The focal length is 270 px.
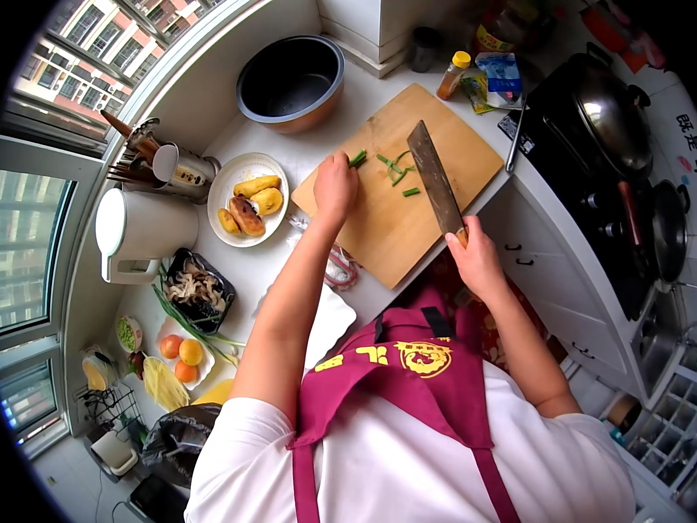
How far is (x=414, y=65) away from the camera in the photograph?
494mm

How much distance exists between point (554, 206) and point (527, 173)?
11.2 centimetres

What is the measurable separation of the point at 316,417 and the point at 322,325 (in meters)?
0.316

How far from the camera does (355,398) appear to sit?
25.5 cm

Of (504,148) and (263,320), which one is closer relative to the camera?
(263,320)

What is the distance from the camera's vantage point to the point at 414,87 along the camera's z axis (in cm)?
49.4

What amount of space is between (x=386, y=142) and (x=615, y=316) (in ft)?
2.736

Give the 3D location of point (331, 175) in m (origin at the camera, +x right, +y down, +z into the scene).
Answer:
(-0.032, -0.147, 0.447)

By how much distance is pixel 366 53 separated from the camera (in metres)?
0.473

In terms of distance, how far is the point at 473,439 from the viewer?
178 mm

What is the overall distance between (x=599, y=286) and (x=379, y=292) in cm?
63.3

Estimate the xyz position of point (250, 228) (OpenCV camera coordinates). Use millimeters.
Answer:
(-204, -66, 527)

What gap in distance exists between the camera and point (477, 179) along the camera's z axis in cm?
49.1

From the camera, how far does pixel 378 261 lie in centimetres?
51.7

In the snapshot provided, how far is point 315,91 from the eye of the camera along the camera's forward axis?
549 millimetres

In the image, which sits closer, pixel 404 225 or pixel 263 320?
pixel 263 320

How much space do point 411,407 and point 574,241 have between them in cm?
62.3

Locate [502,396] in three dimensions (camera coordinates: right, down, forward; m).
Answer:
(0.151, 0.140, 0.214)

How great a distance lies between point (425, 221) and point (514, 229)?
47.3 centimetres

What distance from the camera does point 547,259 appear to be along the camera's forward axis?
0.692 m
